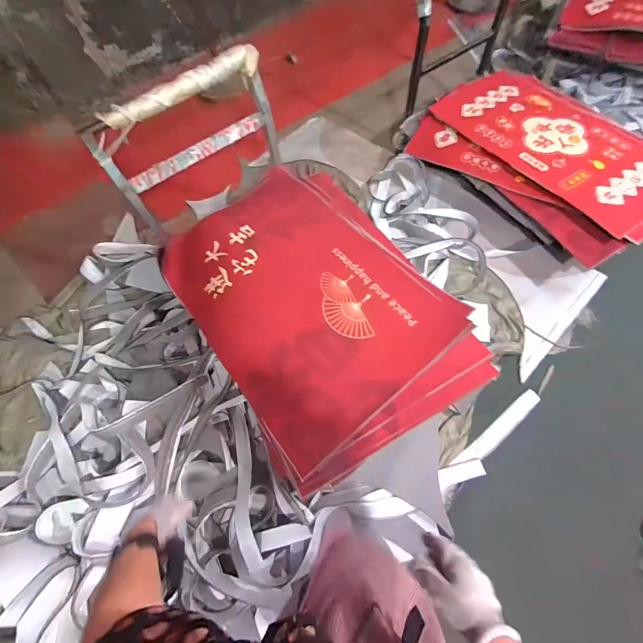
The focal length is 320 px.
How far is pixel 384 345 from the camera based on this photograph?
120.7 centimetres

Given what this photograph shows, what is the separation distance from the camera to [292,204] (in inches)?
60.97

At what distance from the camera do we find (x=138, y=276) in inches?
70.73

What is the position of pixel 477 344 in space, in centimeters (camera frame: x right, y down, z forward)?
(55.7, 8.3, 113.7)

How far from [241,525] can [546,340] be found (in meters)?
1.495

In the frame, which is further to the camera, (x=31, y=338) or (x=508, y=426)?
(x=31, y=338)

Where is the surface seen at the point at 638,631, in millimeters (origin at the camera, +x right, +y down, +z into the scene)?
(1032, 1009, 1037)

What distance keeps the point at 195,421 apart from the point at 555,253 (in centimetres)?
189.0

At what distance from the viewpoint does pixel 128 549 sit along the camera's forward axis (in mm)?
439

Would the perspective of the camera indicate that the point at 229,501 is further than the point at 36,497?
No

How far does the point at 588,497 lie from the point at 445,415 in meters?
0.590

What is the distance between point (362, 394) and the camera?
3.452ft

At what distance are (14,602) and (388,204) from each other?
2.326 metres

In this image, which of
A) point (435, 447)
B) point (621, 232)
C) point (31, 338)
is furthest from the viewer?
point (31, 338)

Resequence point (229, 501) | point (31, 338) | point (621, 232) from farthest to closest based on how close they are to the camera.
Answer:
point (31, 338)
point (621, 232)
point (229, 501)

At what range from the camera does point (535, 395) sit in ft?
4.506

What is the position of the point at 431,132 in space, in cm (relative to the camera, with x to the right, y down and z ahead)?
(64.8, -110.7, 186.7)

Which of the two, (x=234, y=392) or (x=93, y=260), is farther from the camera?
(x=93, y=260)

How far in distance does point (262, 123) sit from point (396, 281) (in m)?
0.903

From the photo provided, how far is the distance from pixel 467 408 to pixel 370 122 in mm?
2183

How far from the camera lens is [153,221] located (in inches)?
55.07

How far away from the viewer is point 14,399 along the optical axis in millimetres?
1498

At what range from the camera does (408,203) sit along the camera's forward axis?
72.97 inches
